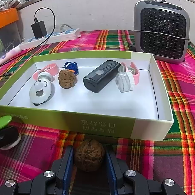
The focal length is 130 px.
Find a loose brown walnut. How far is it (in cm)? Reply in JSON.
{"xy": [88, 155], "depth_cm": 10.5}
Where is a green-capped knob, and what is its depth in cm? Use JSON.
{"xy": [1, 123], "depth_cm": 12.6}
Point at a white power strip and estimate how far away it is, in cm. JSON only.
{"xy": [55, 35], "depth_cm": 38.4}
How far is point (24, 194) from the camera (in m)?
0.062
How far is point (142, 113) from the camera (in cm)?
15.2
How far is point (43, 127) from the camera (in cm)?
15.9
